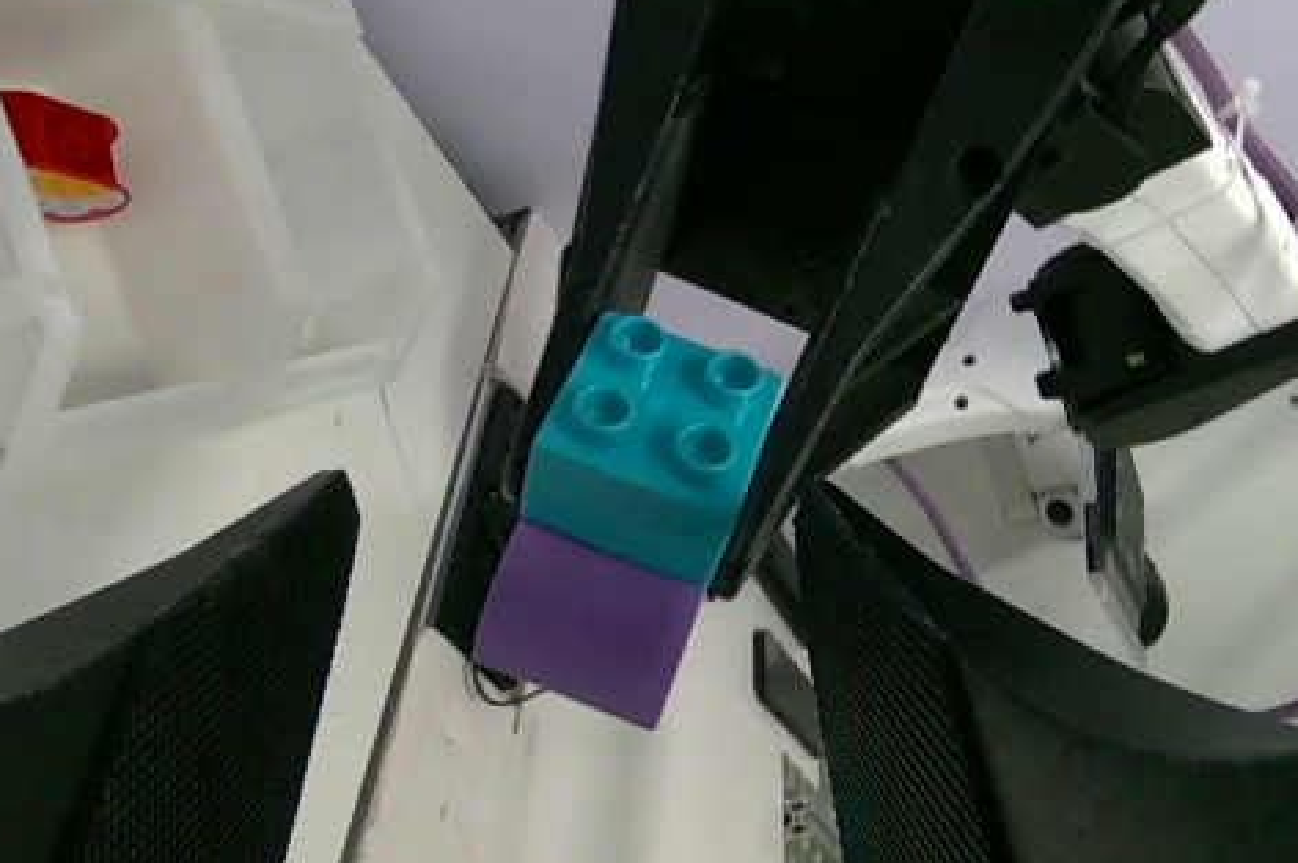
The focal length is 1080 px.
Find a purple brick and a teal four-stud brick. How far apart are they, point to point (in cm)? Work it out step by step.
Purple brick: at (581, 622), depth ≈ 16.4 cm
Teal four-stud brick: at (650, 443), depth ≈ 15.8 cm
Gap in the image plane ≈ 2.9 cm
Depth gap = 16.4 - 15.8 = 0.6 cm
Distance = sqrt(gap in the image plane^2 + depth gap^2) = sqrt(2.9^2 + 0.6^2) = 3.0 cm
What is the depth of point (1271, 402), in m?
1.044
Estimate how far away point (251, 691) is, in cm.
10.9
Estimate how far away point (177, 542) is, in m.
0.453
